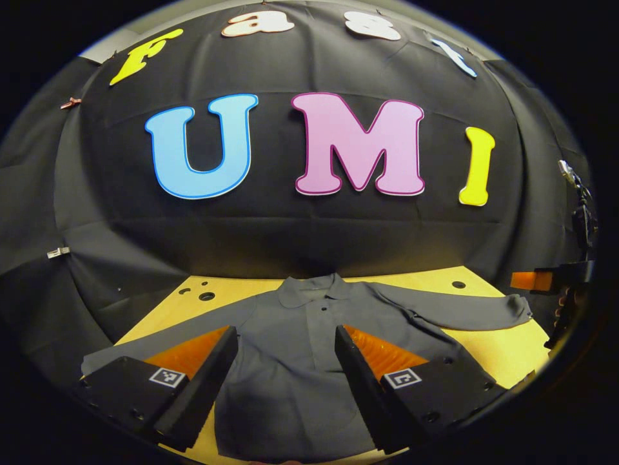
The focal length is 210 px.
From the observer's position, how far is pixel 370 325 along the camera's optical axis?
44.2 centimetres

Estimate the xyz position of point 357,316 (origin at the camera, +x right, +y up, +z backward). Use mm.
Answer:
(128, -241, -483)

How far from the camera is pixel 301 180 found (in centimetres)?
49.7

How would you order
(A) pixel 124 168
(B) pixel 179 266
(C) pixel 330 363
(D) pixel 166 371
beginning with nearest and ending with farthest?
(D) pixel 166 371, (C) pixel 330 363, (A) pixel 124 168, (B) pixel 179 266

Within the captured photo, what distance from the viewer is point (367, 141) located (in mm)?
453

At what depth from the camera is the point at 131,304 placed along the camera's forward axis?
54.7 centimetres

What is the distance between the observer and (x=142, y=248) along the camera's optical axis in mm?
579

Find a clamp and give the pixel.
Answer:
[581, 212]

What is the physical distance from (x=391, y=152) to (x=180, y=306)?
2.550 ft

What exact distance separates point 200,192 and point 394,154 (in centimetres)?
52.5

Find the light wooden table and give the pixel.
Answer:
[494,352]

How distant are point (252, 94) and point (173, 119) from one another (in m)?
0.230

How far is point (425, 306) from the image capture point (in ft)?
1.512

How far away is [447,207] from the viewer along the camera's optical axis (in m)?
0.518

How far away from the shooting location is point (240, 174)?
480mm

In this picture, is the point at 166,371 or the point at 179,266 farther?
the point at 179,266

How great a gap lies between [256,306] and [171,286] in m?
0.431

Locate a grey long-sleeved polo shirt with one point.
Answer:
[294, 348]

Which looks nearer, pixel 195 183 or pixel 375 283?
pixel 195 183

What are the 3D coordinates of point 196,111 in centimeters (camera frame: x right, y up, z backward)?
(-28.2, 36.6, -39.4)
